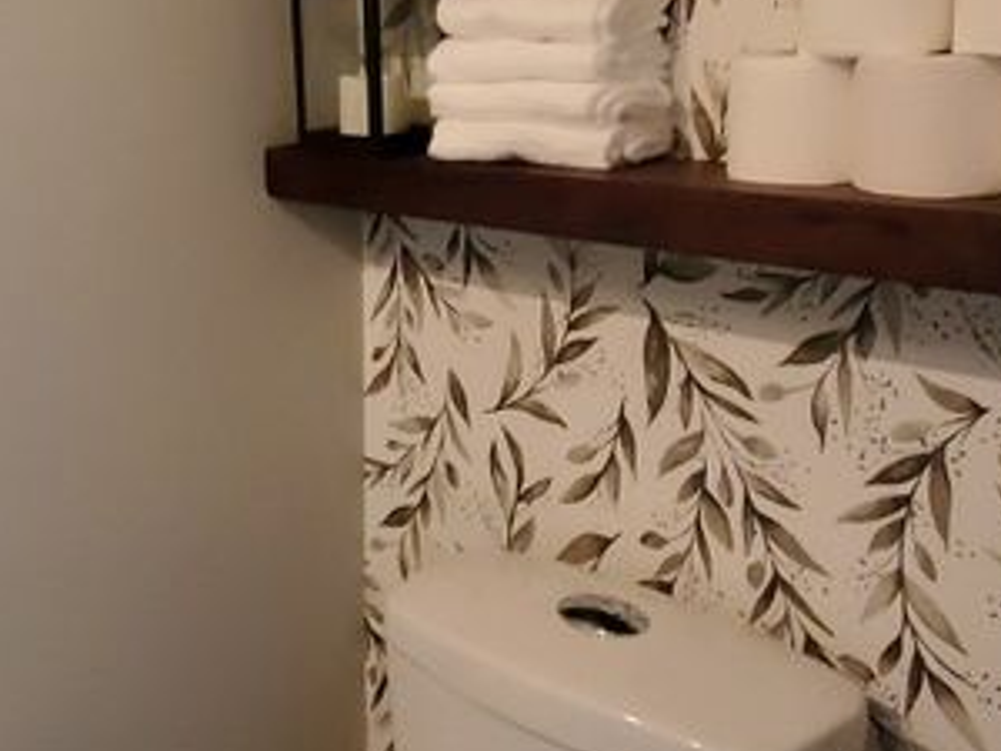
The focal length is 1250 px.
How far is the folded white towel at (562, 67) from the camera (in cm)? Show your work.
Edges: (426, 61), (668, 66)
Physical size ≈ 23.2 cm
Apparent size = sqrt((668 - 426)^2 + (66 - 61)^2) = 242 px
Distance from the camera = focal length * physical size / apparent size = 1250 * 23.2 / 242 = 119.8 cm
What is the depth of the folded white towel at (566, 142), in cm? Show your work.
Edges: (429, 147), (672, 145)
Physical size ≈ 23.4 cm
Apparent size = sqrt((672 - 429)^2 + (147 - 145)^2) = 243 px
Distance from the camera = focal length * physical size / apparent size = 1250 * 23.4 / 243 = 120.4 cm
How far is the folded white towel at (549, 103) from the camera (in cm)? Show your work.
Edges: (429, 103), (673, 103)
Physical size ≈ 23.5 cm
Apparent size = 673 - 429 = 244 px
Distance from the camera = focal length * physical size / apparent size = 1250 * 23.5 / 244 = 120.4 cm
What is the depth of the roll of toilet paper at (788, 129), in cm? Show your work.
Edges: (787, 53), (787, 188)
Physical size ≈ 11.1 cm
Apparent size = 188 - 53 = 135 px
Distance from the camera = focal length * physical size / apparent size = 1250 * 11.1 / 135 = 102.8 cm
